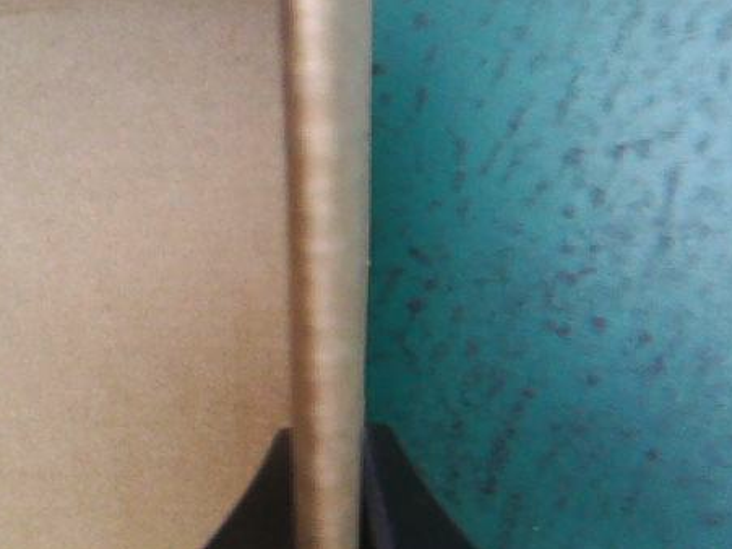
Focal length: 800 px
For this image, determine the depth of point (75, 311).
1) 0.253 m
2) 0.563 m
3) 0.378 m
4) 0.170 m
4) 0.170 m
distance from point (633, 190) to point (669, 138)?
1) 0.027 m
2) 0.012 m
2) 0.012 m
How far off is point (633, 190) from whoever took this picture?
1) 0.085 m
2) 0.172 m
2) 0.172 m
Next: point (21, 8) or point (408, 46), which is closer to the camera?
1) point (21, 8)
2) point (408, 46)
1) point (21, 8)
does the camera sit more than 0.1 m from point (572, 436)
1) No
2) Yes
2) Yes
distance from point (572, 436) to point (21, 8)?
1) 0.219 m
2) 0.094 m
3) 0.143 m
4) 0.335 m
3) 0.143 m
